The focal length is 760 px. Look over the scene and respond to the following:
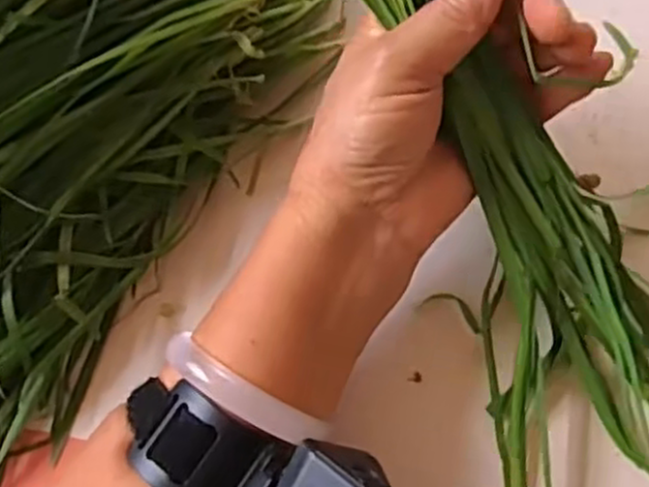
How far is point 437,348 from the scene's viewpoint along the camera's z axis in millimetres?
335

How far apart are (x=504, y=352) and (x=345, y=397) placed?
7.4cm

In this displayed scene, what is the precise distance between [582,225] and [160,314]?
186 millimetres

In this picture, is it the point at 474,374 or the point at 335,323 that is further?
the point at 474,374

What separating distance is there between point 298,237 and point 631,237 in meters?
0.17

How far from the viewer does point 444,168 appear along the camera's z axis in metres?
0.29

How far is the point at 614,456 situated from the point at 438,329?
93 mm

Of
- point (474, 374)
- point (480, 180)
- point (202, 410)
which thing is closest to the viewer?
point (202, 410)

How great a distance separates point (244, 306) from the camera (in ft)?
0.90

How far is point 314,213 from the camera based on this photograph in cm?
27.7

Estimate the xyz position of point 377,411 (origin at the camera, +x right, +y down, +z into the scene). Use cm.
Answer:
(2.3, 7.4, 32.7)

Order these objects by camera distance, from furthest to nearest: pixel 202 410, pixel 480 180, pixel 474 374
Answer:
1. pixel 474 374
2. pixel 480 180
3. pixel 202 410

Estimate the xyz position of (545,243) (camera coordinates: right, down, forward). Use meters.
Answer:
(0.089, 0.000, 0.302)

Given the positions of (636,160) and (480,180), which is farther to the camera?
(636,160)

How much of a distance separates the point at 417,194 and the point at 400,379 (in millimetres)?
91

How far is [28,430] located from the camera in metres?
0.32

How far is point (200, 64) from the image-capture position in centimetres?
32.4

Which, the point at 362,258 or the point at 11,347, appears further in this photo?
the point at 11,347

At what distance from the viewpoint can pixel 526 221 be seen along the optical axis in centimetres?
30.1

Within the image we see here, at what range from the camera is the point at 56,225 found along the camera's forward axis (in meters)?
0.32

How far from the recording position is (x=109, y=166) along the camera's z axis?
0.32 metres

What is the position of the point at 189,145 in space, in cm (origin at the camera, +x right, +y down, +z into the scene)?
(-5.8, -4.2, 33.3)

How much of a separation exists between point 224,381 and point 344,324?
5.0cm
